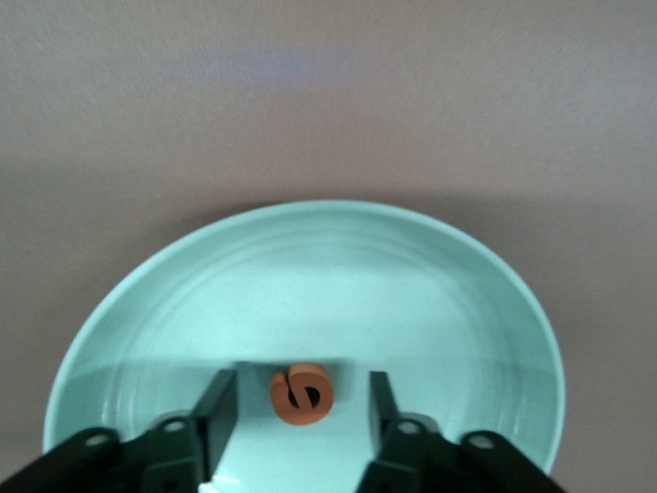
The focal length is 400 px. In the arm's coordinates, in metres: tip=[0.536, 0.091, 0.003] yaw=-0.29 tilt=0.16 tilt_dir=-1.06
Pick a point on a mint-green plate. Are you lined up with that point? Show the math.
Mint-green plate: pixel (354, 288)
Spot straight below the gripper: (304, 392)
Gap right in the picture ≈ 0.021 m
Gap up in the picture ≈ 0.044 m
Picture right, in the arm's axes = (cos(yaw), sin(yaw)) = (cos(-0.29), sin(-0.29)) = (0.958, -0.286)
Picture up, in the arm's axes = (-sin(yaw), cos(yaw)) = (0.286, 0.958)
Move = gap right × picture right + gap up × picture up = 0.021 × (0.958, -0.286) + 0.044 × (0.286, 0.958) = (0.033, 0.036) m
New position = tip + move = (0.536, 0.091) + (0.033, 0.036) = (0.569, 0.127) m
Distance to move = √(0.033² + 0.036²) = 0.049 m
Lined up (within 0.02 m)? 0.049 ≥ 0.02, so no
